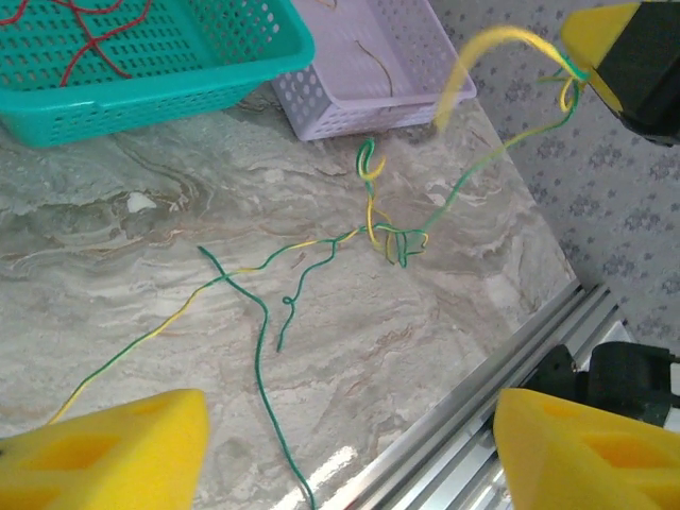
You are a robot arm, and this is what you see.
my fingertips and the teal basket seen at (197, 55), less than 670 mm apart?
Yes.
